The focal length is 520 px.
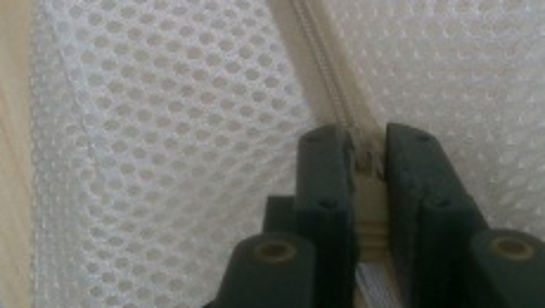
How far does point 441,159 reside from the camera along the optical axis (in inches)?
3.17

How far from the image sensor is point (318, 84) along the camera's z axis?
0.105m

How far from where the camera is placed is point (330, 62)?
108 mm

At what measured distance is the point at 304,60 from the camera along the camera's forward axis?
0.354ft

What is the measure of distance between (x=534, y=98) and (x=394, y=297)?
58 millimetres

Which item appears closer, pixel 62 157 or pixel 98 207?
pixel 98 207

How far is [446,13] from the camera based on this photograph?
0.388 ft

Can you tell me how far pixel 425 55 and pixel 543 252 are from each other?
0.062 metres

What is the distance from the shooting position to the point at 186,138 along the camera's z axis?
103 mm

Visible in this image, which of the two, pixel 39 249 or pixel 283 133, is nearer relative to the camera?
pixel 283 133

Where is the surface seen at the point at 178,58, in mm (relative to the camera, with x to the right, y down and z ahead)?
(-20, -21, 115)

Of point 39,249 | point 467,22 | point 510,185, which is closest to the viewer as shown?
point 510,185

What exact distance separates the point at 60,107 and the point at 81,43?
0.67 inches

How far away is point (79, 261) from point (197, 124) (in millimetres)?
37

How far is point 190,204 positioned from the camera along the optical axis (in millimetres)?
100

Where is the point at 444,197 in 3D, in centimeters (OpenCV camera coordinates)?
(2.4, 0.6, 7.1)

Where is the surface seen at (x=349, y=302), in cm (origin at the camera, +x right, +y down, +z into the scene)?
(1.2, 2.2, 7.7)

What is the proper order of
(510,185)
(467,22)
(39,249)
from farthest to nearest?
(39,249), (467,22), (510,185)

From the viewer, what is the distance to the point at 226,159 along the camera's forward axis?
0.101m

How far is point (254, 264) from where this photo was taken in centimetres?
6.5

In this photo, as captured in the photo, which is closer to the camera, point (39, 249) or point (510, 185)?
point (510, 185)

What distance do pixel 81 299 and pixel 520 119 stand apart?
0.100m

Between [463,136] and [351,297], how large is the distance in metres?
0.043
